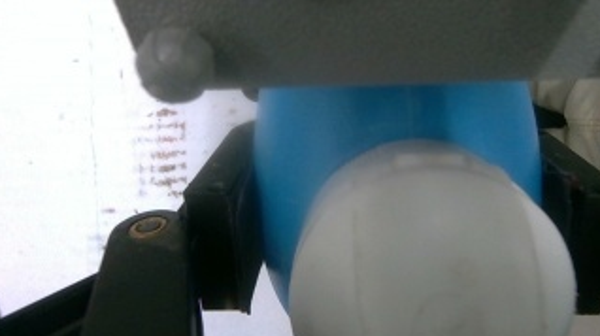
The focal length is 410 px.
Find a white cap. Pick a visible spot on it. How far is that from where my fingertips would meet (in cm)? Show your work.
Where the fingertips would meet: at (382, 144), depth ≈ 11.2 cm
White cap: at (433, 267), depth ≈ 5.2 cm
Forward = object depth − fingertip depth = 5.2 − 11.2 = -6.0 cm
Right of the fingertips ≈ 0.1 cm
Down from the fingertips ≈ 1.2 cm
Distance = √(forward² + right² + down²) = √((-6.0)² + 0.1² + 1.2²) = 6.1 cm
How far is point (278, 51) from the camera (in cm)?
6.8
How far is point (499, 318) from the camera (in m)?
0.051
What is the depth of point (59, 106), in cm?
33.3
